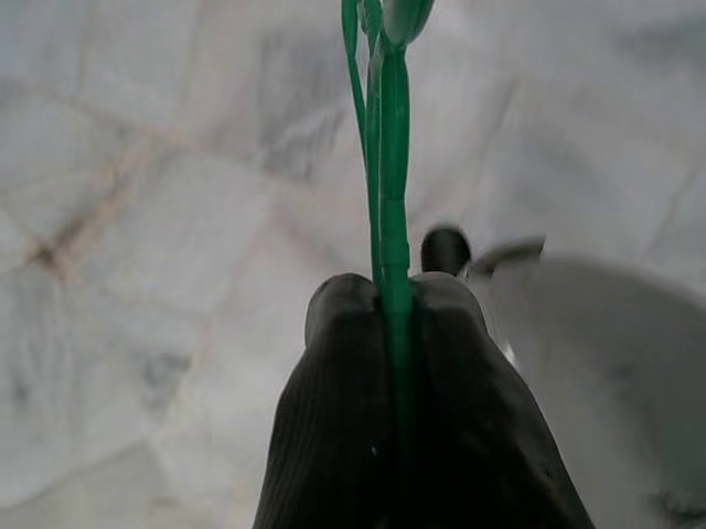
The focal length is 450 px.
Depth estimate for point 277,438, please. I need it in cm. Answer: The z-distance from the camera to point 277,438 is 6.1 cm.
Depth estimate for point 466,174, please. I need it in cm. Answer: The z-distance from the camera to point 466,174 is 62.9 cm.
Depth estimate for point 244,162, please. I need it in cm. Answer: The z-distance from the camera to point 244,162 is 63.6 cm.
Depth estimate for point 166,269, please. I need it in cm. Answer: The z-distance from the camera to point 166,269 is 65.3 cm.
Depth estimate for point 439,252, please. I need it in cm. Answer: The z-distance from the camera to point 439,252 is 62.8 cm.
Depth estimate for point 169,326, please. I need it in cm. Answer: The z-distance from the camera to point 169,326 is 66.2 cm.
